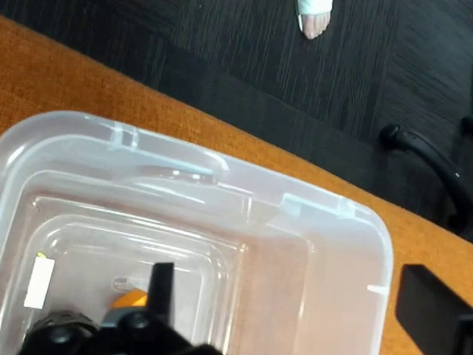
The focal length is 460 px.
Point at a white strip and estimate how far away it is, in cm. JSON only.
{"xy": [40, 284], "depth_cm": 34.3}
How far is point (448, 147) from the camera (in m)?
1.472
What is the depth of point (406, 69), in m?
1.370
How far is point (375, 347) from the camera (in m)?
0.316
